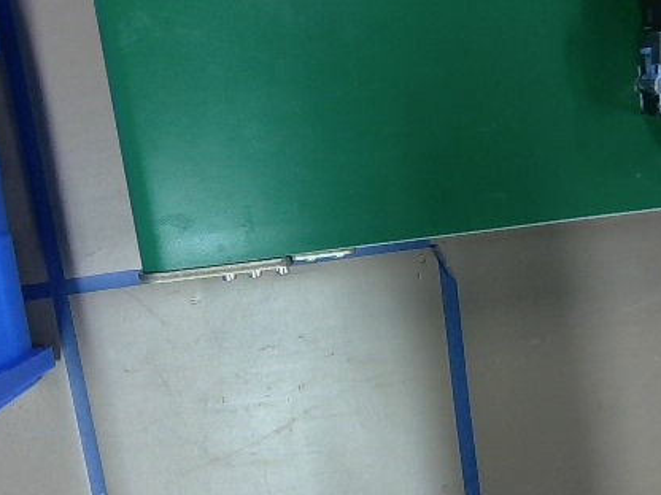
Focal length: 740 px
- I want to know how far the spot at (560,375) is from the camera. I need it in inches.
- 18.0 in
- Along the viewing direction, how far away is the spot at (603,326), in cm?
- 45.1 cm
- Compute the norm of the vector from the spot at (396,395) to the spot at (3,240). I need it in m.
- 0.254 m
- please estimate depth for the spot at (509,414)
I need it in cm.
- 46.2 cm
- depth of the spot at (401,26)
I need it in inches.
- 14.6 in
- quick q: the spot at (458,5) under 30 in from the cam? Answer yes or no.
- yes
